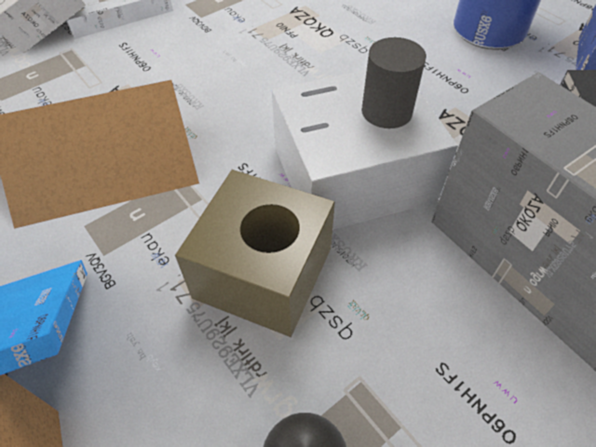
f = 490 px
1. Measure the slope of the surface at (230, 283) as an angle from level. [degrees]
90 degrees
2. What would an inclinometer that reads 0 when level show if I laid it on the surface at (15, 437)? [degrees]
90 degrees
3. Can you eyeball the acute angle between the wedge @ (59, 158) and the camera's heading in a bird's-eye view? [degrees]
72 degrees
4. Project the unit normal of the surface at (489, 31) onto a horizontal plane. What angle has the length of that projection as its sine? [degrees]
90 degrees
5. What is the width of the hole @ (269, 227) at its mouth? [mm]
32 mm
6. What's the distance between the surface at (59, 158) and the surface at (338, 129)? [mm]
190 mm
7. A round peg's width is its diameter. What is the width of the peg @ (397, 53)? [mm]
32 mm
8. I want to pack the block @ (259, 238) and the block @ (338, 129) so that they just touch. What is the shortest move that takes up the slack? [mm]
5 mm
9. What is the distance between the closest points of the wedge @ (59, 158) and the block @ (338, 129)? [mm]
61 mm
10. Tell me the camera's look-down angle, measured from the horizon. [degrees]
54 degrees
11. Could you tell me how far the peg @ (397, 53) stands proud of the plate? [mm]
42 mm
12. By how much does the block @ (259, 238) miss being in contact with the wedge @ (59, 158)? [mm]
43 mm
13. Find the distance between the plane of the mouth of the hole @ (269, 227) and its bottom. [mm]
46 mm
